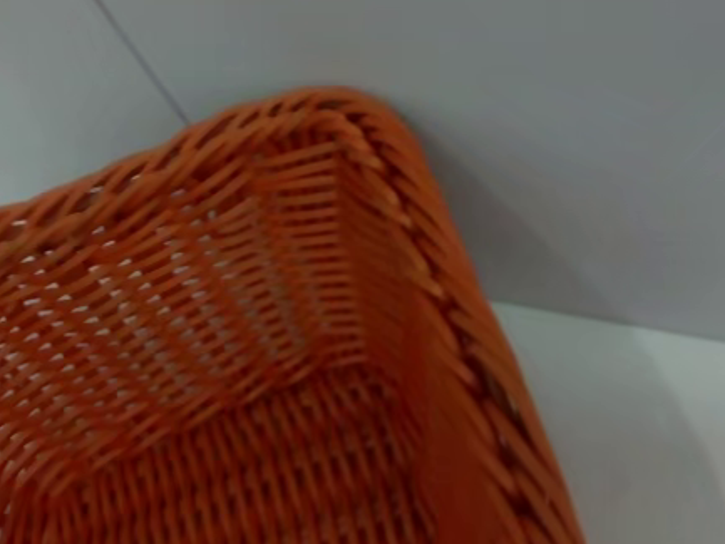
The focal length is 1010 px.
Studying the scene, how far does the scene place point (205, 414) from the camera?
0.40 metres

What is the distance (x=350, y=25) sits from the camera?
0.26m

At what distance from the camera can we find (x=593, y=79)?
0.812ft

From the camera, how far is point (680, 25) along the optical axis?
222 mm

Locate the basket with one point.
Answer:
(216,425)

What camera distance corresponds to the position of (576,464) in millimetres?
338

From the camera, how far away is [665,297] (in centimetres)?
33.1

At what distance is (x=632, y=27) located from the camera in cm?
22.8
